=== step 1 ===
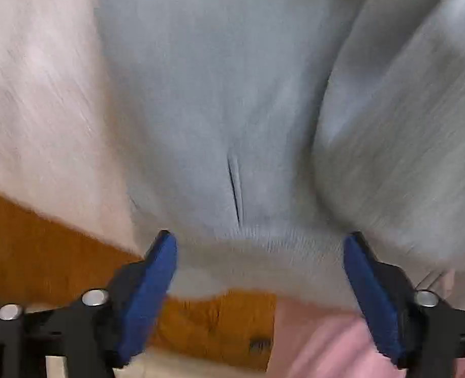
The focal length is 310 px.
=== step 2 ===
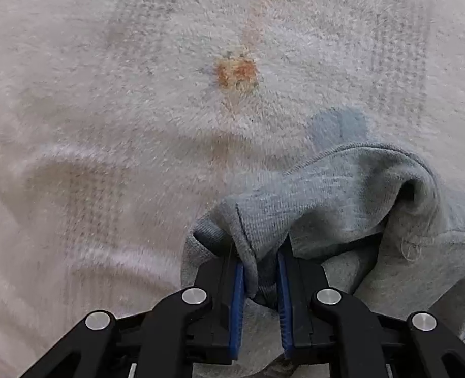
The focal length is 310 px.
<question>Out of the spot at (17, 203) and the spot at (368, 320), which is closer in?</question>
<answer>the spot at (368, 320)</answer>
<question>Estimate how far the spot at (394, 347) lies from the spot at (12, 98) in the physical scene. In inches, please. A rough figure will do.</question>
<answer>14 in</answer>
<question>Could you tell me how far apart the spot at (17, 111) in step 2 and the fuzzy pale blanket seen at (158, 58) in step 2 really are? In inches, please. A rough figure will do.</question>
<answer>6 in</answer>
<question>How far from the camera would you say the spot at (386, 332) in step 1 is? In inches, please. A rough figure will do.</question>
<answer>3 in</answer>
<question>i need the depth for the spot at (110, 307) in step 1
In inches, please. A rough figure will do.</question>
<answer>3 in</answer>
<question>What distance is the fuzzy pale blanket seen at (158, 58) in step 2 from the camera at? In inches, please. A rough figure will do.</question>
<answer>9 in</answer>
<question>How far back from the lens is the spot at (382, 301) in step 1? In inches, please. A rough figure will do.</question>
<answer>3 in</answer>
